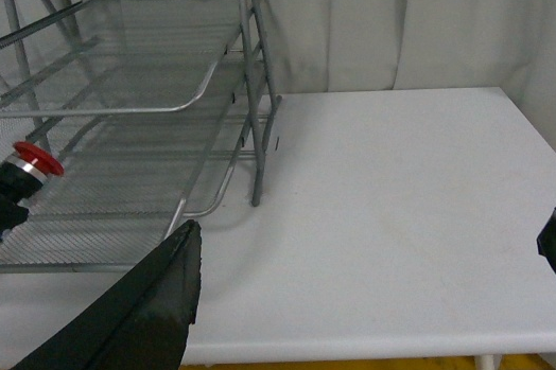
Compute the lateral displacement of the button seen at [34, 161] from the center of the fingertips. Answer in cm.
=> 24.7 left
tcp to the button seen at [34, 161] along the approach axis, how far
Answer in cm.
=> 21.0
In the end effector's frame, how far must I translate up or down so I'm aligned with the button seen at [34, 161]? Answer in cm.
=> 12.9 down
